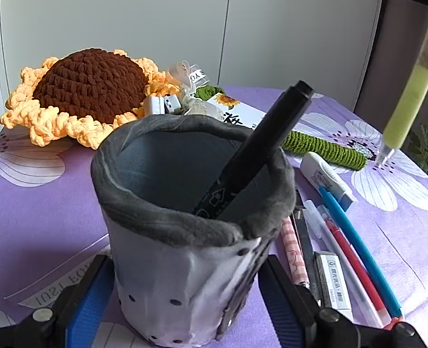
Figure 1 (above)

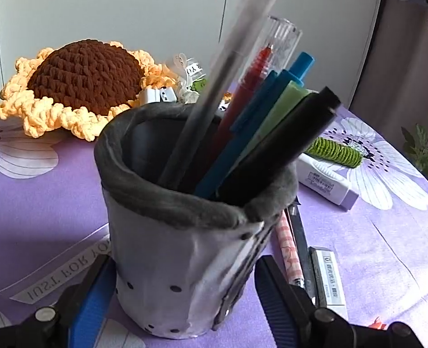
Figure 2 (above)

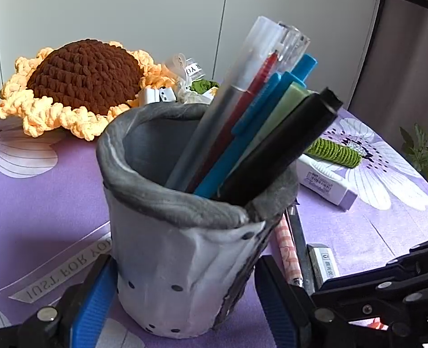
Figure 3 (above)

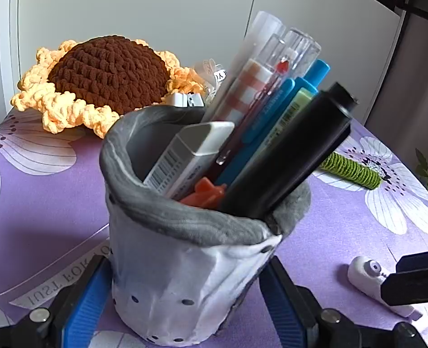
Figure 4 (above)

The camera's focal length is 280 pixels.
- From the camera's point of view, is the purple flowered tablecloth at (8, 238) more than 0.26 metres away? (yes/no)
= No.
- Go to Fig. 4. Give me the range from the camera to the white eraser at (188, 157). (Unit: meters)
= 0.086
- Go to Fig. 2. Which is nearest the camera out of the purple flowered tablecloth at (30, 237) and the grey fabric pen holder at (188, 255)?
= grey fabric pen holder
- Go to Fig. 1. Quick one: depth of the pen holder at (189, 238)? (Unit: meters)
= 0.067
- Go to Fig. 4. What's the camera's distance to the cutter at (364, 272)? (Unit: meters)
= 0.172
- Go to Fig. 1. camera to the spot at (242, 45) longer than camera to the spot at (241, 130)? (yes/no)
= Yes.
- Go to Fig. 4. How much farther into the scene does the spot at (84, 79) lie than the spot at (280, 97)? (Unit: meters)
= 0.137
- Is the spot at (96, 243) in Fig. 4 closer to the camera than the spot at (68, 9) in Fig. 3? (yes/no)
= Yes.
